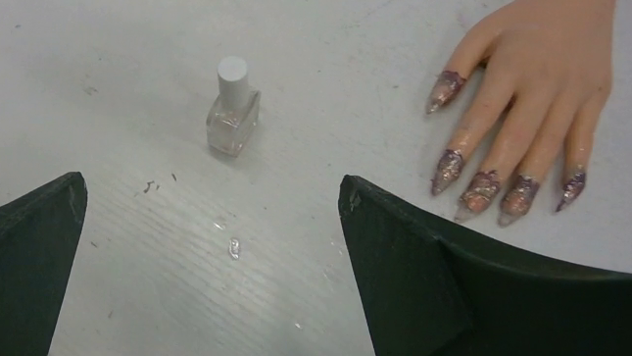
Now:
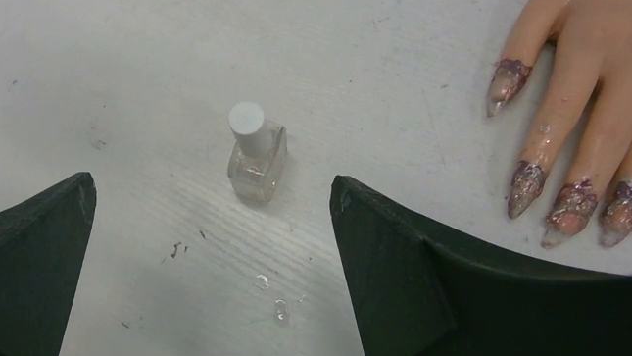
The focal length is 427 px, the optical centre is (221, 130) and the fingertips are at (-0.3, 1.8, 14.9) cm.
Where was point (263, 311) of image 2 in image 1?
[218, 246]
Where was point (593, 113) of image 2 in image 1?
[506, 119]
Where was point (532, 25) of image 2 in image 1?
[470, 48]
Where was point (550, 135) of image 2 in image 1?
[472, 132]
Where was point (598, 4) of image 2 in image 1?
[521, 37]
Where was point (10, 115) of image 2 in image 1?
[9, 54]
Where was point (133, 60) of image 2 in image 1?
[132, 24]
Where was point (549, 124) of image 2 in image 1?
[472, 122]
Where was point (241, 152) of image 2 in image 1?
[220, 105]
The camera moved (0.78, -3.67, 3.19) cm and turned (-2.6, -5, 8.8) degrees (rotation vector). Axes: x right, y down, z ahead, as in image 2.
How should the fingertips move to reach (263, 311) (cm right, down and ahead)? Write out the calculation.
In image 1: (218, 246)
Lens distortion: small
Without the rotation = (218, 246) rotated by (2.6, 5, -8.8) degrees = (271, 222)
Shift in y = 222 - 311 = -89 px
Pixels from centre = 222 - 130 = 92 px
Depth = (focal length · move down - pixels from centre · move ahead) / shift = (427 · (-3.67) - 92 · 3.19) / (-89) = (-1567.09 - 293.48) / (-89) = -1860.57 / (-89) = 20.9 cm
Right of the camera = (x - centre x) · depth / focal length = (263 - 221) · 20.9 / 427 = 2.1 cm
Down from the camera = (y - centre y) · depth / focal length = (311 - 130) · 20.9 / 427 = 8.9 cm
Offset = (right, down, depth) - fingertips = (2.1, 8.9, 20.9) - (-0.3, 1.8, 14.9) = (2.4, 7.1, 6.0) cm
Between the fingers? no
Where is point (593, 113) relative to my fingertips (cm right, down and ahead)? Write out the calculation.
In image 1: (506, 119)
Lens distortion: small
Without the rotation = (506, 119) rotated by (2.6, 5, -8.8) degrees = (558, 49)
Shift in y = 49 - 113 = -64 px
Pixels from centre = 49 - 130 = -81 px
Depth = (focal length · move down - pixels from centre · move ahead) / shift = (427 · (-3.67) - (-81) · 3.19) / (-64) = (-1567.09 - (-258.39)) / (-64) = -1308.7 / (-64) = 20.4 cm
Right of the camera ≈ 18.1 cm
Down from the camera ≈ -0.9 cm
Offset = (right, down, depth) - fingertips = (18.1, -0.9, 20.4) - (-0.3, 1.8, 14.9) = (18.4, -2.7, 5.5) cm
Between the fingers? no
